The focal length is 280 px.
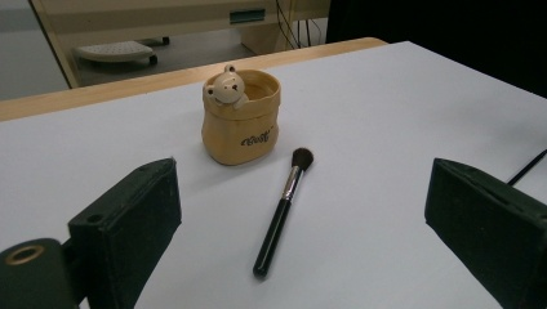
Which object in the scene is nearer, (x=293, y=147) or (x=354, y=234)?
(x=354, y=234)

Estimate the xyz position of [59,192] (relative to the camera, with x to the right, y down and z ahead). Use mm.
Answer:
(-201, 36, 261)

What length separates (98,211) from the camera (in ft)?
0.203

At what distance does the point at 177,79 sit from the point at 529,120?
22.24 inches

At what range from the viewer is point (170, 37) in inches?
85.77

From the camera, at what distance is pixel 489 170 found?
0.331m

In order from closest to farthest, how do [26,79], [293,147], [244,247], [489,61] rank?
1. [244,247]
2. [293,147]
3. [489,61]
4. [26,79]

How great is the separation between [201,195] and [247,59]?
1.218 feet

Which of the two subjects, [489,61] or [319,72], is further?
[489,61]

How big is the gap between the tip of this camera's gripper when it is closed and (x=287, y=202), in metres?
0.149

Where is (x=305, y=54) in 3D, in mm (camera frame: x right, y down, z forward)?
(67, -216, 605)

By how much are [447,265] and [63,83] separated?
1.513 m

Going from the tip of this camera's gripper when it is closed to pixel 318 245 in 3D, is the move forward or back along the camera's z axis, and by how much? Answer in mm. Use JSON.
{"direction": "forward", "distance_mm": 125}

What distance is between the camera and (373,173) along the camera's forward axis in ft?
1.023

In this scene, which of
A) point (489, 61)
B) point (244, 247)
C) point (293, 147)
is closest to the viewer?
point (244, 247)

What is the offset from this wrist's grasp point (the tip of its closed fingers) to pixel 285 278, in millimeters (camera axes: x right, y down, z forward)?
(-1, 89, 101)

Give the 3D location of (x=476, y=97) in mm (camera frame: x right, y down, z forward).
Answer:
(343, -97, 471)

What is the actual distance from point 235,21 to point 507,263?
5.463 ft

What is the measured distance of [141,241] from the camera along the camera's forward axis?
70mm

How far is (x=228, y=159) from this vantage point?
292mm

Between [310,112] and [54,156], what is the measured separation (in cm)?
30.8

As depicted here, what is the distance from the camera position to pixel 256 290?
8.14 inches

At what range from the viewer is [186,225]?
0.244 metres

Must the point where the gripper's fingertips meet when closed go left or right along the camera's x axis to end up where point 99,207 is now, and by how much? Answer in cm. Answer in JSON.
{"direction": "left", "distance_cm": 4.9}

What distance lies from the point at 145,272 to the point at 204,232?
17.3cm

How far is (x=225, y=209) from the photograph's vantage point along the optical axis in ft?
0.852

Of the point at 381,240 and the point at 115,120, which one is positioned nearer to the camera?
the point at 381,240
